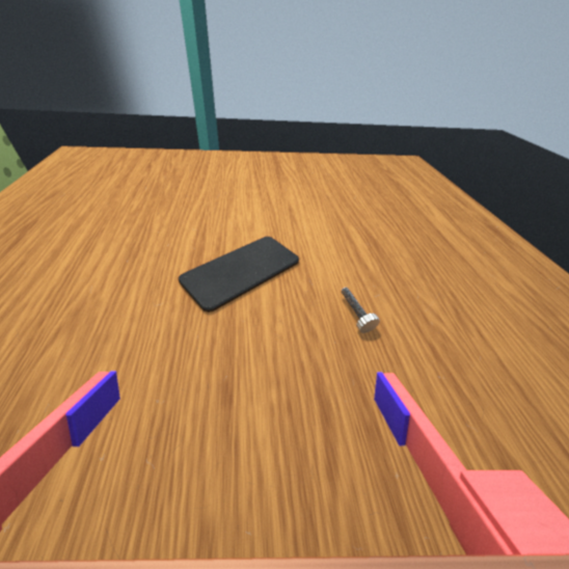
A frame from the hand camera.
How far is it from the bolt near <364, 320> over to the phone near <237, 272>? 0.16 metres.
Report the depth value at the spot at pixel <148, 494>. 0.18 metres.
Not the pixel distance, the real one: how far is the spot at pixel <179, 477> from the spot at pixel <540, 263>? 0.54 metres.
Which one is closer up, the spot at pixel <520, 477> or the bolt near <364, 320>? The spot at pixel <520, 477>.
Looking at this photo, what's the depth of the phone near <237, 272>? 0.34 metres.
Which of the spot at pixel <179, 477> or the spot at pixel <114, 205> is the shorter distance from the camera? The spot at pixel <179, 477>.
